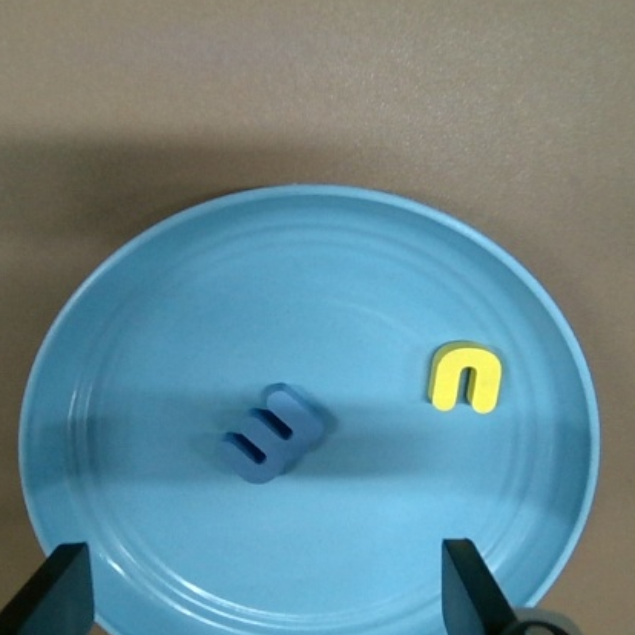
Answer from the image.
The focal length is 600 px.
(1) To slide the blue plate located at 120,345 to the nearest side edge of the photo, which way should it move, left or right?
Solution: Left.
(2) Nudging the blue plate located at 120,345 so it sits further from the image's vertical centre line means moving it which way, left or right?
Solution: Left.
